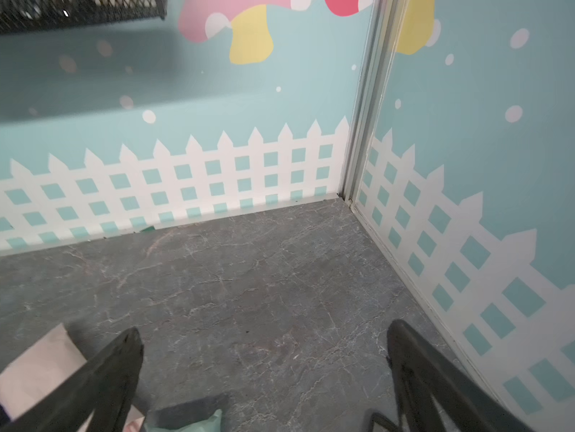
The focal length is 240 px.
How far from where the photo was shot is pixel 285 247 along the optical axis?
0.456 m

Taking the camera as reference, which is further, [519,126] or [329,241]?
[329,241]

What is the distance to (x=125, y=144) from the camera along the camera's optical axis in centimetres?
40.9

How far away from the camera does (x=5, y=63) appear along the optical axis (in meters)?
0.297

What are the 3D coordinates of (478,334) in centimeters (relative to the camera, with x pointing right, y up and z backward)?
(24.2, -14.2, -34.6)

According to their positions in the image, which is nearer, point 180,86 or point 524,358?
point 524,358

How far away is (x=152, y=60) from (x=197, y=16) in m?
0.094

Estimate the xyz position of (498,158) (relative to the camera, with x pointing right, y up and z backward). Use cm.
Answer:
(22.2, 5.8, -28.4)

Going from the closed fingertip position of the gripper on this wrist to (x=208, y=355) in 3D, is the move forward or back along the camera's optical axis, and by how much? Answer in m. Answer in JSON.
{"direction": "forward", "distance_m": 0.217}

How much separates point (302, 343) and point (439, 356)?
289 millimetres

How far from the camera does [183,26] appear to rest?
1.123 ft

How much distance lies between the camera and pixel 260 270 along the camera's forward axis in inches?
16.35

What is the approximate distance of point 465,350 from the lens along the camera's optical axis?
366mm

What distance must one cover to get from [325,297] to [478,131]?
0.274 meters

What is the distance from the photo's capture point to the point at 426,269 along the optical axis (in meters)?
0.412

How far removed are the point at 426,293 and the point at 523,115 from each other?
0.262 metres

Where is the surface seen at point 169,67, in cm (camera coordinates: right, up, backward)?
(-19.3, 22.4, -36.5)

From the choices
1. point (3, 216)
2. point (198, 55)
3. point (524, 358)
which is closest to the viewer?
point (524, 358)

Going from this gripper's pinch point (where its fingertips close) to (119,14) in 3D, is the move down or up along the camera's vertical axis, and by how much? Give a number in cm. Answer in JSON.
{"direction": "up", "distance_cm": 22.7}

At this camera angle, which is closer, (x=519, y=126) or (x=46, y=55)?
(x=519, y=126)

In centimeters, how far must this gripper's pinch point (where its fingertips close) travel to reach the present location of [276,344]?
26.1

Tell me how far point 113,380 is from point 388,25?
507 millimetres

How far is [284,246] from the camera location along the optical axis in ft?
1.502

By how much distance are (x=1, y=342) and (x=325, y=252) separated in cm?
50.7

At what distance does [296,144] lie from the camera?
1.693 feet

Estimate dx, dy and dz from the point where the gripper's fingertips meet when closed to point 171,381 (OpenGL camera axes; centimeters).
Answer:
(-13.4, -14.2, -19.3)

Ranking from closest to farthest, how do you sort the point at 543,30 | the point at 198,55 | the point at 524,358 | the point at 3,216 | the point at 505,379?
the point at 543,30 < the point at 524,358 < the point at 505,379 < the point at 198,55 < the point at 3,216
